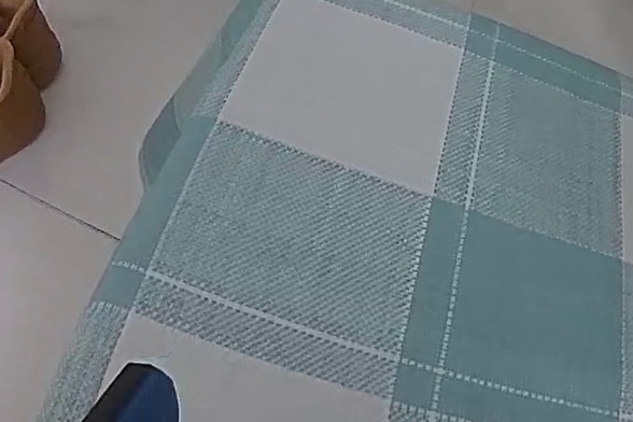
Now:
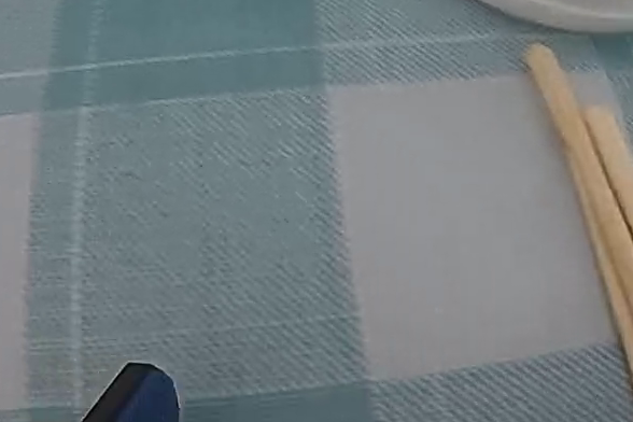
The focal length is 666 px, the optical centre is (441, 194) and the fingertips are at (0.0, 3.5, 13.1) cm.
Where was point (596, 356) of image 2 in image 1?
out of view
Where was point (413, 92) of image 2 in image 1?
out of view
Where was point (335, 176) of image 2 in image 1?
out of view
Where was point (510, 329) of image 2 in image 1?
out of view
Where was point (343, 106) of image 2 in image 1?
out of view
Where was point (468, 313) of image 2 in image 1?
out of view
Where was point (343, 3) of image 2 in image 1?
out of view
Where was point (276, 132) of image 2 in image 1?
out of view
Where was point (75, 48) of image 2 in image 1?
[426, 346]
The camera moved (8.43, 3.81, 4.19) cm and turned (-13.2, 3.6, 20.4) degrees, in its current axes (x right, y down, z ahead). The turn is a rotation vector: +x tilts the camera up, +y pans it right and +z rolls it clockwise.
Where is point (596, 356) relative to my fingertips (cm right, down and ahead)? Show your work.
In image 1: out of view, so can't triangulate
Depth by eye ≈ 13.7 cm
Right of the camera ≈ 3.3 cm
Down from the camera ≈ 3.5 cm
From the fingertips = (right, down, depth) - fingertips = (3.3, 3.5, 13.7) - (0.0, 3.5, 13.1) = (3.3, 0.0, 0.6) cm
Between the fingers? maybe
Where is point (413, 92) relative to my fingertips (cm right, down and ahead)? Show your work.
In image 1: out of view, so can't triangulate
Depth by eye ≈ 15.9 cm
Right of the camera = (x - centre x) * depth / focal length = (413 - 441) * 15.9 / 666 = -0.7 cm
Down from the camera = (y - centre y) * depth / focal length = (92 - 194) * 15.9 / 666 = -2.4 cm
From the fingertips = (right, down, depth) - fingertips = (-0.7, -2.4, 15.9) - (0.0, 3.5, 13.1) = (-0.7, -5.9, 2.8) cm
Between the fingers? no
